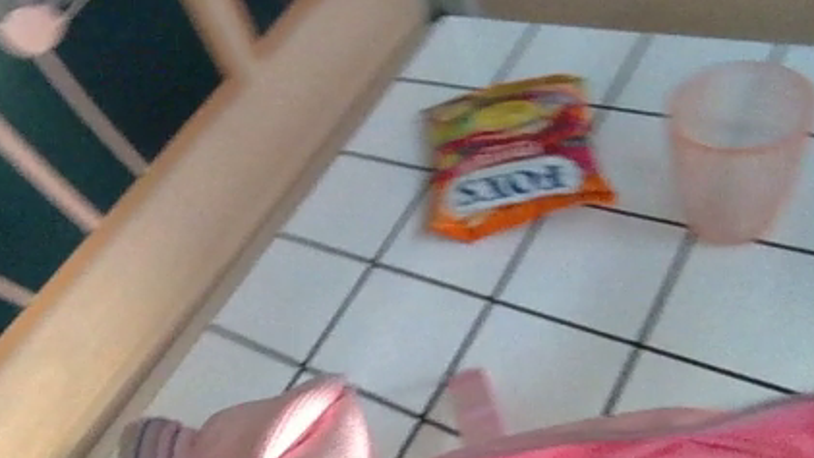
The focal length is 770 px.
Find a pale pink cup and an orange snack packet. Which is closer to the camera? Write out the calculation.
Pale pink cup: pixel (741, 114), depth: about 44.9 cm
Orange snack packet: pixel (513, 155), depth: about 56.0 cm
Comparison: 44.9 < 56.0
Closer: pale pink cup
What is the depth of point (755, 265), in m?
0.477
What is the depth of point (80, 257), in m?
0.548
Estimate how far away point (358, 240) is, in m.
0.609
